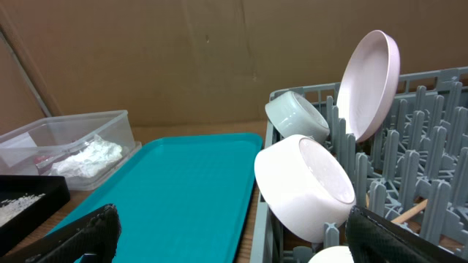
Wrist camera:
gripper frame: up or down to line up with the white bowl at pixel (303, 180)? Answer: Down.
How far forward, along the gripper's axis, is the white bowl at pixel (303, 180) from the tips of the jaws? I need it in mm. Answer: 108mm.
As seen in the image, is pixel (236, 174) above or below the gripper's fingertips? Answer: Above.
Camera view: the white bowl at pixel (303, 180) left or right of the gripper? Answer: Right.
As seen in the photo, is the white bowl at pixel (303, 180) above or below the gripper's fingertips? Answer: Above.
